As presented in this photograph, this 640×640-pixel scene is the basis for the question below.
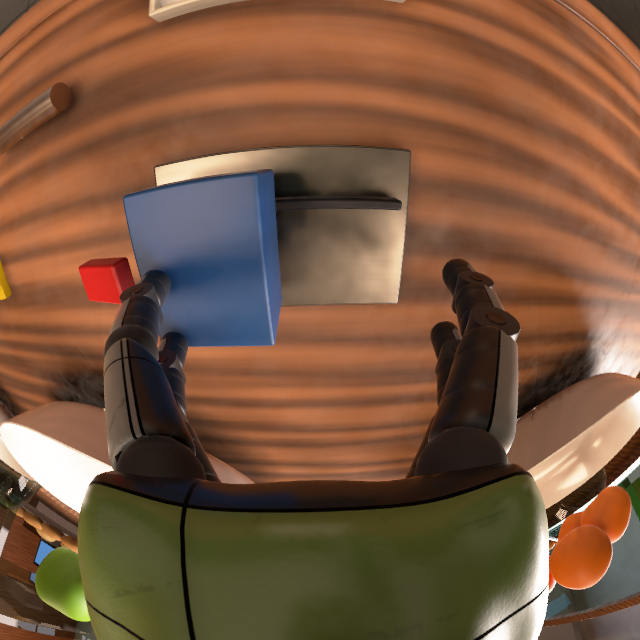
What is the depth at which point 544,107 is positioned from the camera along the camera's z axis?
132 millimetres

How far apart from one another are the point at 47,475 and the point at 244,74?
0.69 m

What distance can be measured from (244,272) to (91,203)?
0.600 feet

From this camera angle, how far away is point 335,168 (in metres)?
0.16

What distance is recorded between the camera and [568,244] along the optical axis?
0.20m

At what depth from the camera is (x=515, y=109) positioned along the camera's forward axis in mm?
139

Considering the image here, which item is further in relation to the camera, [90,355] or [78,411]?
[90,355]

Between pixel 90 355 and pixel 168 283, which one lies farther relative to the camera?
pixel 90 355

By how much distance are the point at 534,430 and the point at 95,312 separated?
0.51 m

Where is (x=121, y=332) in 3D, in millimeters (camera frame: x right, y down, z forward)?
(-62, 4, 72)

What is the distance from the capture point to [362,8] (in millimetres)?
104

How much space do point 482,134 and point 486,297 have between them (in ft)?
0.54

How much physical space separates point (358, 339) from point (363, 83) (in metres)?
0.21

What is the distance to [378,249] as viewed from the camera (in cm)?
19.5

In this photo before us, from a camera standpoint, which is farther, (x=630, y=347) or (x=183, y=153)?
(x=630, y=347)

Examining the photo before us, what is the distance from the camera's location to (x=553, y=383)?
1.038 feet

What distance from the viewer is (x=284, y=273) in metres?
0.20

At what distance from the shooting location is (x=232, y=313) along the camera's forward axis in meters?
0.14

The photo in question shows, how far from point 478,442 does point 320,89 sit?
20.5cm

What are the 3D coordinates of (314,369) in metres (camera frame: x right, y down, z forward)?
(-0.005, 0.048, 0.269)

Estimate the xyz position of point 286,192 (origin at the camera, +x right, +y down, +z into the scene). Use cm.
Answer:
(-2.2, -8.4, 17.1)

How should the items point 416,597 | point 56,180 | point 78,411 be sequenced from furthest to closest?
point 78,411 > point 56,180 > point 416,597

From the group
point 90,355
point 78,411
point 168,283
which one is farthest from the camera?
point 90,355
